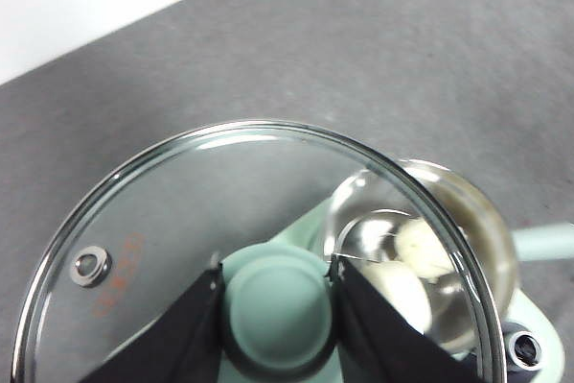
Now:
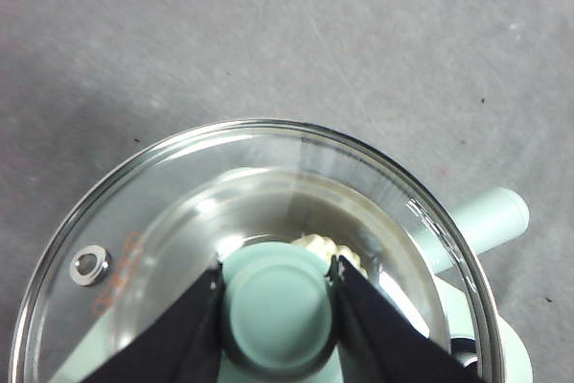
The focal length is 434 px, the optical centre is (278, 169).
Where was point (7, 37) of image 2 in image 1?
[243, 51]
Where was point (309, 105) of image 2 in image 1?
[435, 147]
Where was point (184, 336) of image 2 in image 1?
on the gripper
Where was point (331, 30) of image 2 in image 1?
[463, 101]
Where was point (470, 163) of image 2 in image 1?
[550, 223]
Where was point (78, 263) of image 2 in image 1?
moved
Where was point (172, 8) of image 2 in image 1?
[354, 59]
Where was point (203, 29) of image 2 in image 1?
[372, 77]
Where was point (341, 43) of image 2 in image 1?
[469, 112]
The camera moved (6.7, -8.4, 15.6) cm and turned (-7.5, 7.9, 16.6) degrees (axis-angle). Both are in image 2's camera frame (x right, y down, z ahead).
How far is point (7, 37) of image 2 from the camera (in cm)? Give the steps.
Same point in image 1: (243, 51)
Lens distortion: small
Without the rotation = (243, 51) rotated by (7.5, -7.9, -16.6) degrees = (136, 9)
Parallax in x = 136 − 7 = 129 px
Pixels from centre = 136 − 278 = -142 px
Depth = (focal length × move right − pixels from centre × move ahead) / parallax = (434 × 6.7 − (-142) × 15.6) / 129 = (2907.8 − (-2215.2)) / 129 = 5123 / 129 = 39.7 cm
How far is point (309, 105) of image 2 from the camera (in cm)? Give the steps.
Same point in image 1: (435, 147)
Lens distortion: small
Without the rotation = (435, 147) rotated by (7.5, -7.9, -16.6) degrees = (353, 57)
Parallax in y = 57 − 105 = -48 px
Pixels from centre = 57 − 169 = -112 px
Depth = (focal length × move down − pixels from centre × move ahead) / parallax = (434 × (-8.4) − (-112) × 15.6) / (-48) = (-3645.6 − (-1747.2)) / (-48) = -1898.4 / (-48) = 39.6 cm
